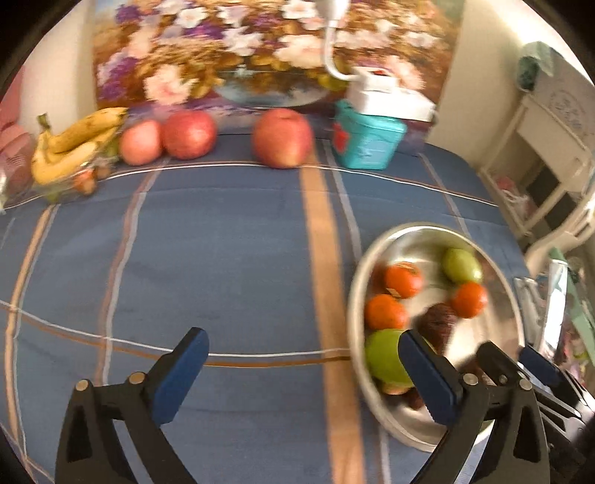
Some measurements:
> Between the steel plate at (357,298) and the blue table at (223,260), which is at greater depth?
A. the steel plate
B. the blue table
B
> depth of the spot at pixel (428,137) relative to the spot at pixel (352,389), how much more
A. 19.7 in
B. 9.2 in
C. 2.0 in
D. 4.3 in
B
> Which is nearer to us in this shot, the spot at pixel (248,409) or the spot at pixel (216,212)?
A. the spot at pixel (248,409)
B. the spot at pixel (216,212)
A
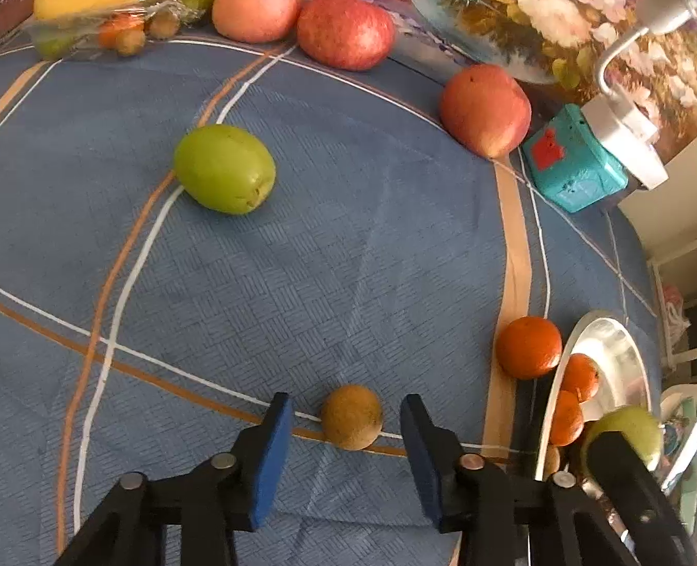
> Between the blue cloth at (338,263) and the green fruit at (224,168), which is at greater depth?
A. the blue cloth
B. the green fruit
A
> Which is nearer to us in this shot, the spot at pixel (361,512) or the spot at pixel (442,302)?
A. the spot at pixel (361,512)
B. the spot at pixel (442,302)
A
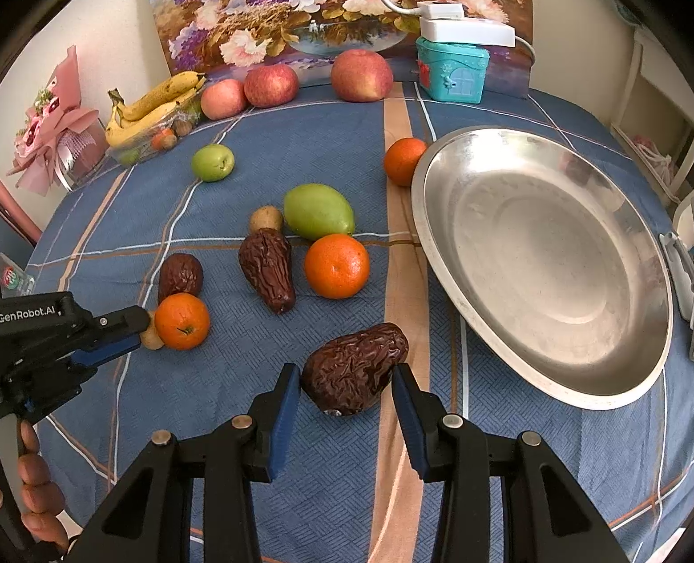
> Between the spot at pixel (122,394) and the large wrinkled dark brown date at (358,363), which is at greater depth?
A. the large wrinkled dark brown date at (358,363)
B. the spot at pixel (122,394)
B
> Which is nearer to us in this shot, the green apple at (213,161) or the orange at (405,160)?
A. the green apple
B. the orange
B
